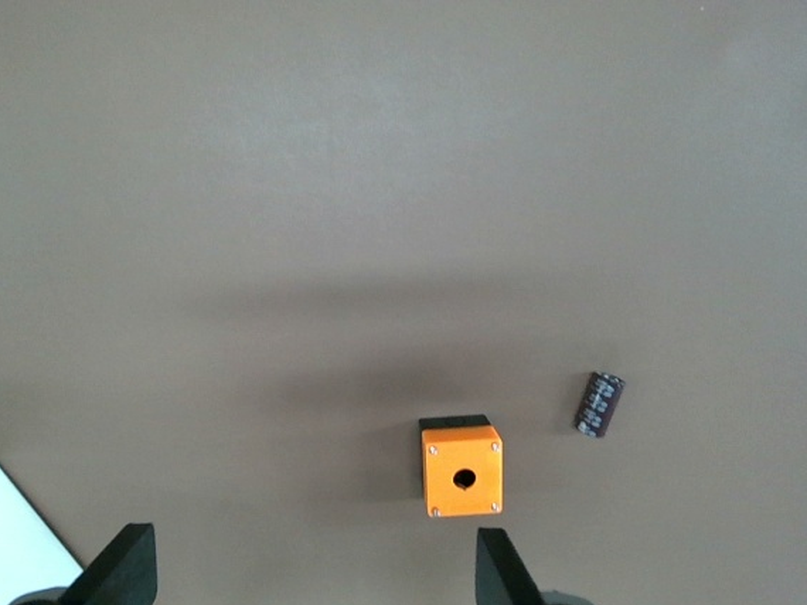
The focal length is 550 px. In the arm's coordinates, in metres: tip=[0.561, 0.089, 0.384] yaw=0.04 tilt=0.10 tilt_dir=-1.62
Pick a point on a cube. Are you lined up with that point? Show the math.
Cube: at (463, 475)
Where the gripper would land: (345, 317)
Error right in the image ≈ 0.113 m
Error up in the image ≈ -0.152 m
Image right, in the arm's axes = (cos(yaw), sin(yaw)) = (cos(0.04), sin(0.04)) = (0.999, 0.040)
Image up, in the arm's axes = (-sin(yaw), cos(yaw)) = (-0.040, 0.999)
Move = error right × image right + error up × image up = 0.113 × (0.999, 0.040) + (-0.152) × (-0.040, 0.999) = (0.119, -0.147) m
New position = tip + move = (0.561, 0.089) + (0.119, -0.147) = (0.680, -0.058) m
Distance to move = √(0.119² + (-0.147)²) = 0.189 m
Lined up (within 0.02 m)? 0.189 ≥ 0.02, so no
